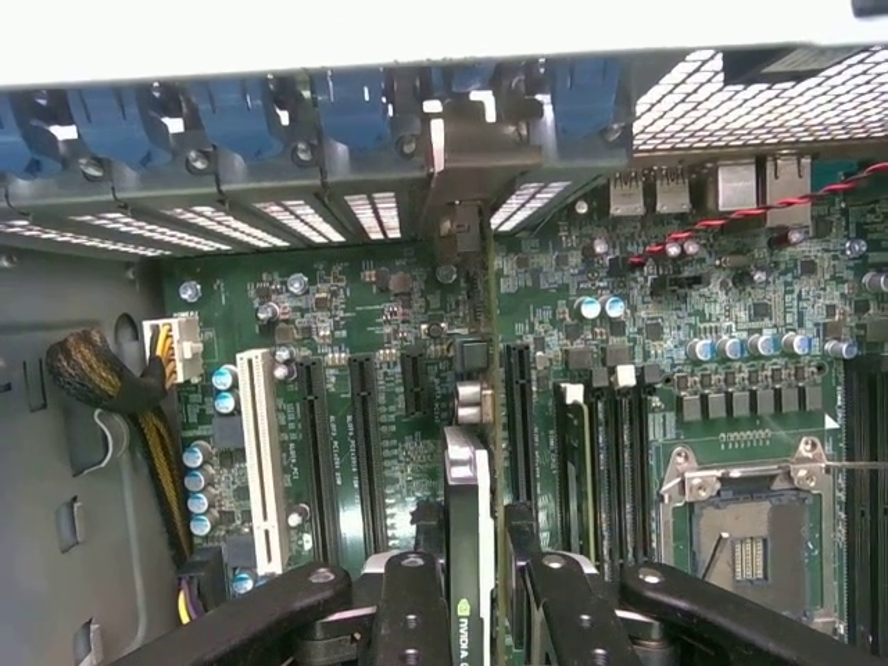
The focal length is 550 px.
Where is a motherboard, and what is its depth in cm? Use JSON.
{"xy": [670, 396], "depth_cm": 22.6}
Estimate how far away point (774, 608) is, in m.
0.232
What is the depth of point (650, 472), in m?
0.226
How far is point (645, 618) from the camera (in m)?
0.095
